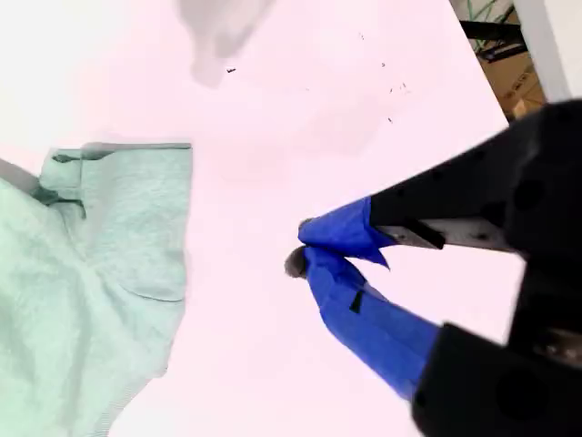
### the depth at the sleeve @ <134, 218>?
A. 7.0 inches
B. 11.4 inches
A.

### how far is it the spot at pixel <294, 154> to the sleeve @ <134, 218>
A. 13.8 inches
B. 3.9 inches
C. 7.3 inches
B.

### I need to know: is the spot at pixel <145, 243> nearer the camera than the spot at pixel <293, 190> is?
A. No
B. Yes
B.

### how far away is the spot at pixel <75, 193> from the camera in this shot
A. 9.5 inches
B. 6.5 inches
B.

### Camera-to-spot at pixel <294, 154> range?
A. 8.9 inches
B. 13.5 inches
A.

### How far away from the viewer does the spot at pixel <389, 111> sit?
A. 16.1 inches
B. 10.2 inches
B.

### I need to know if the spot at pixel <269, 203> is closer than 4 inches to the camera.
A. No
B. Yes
A.

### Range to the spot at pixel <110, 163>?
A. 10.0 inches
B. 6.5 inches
B.

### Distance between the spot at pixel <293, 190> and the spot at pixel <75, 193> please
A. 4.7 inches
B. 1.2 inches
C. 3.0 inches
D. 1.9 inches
A.

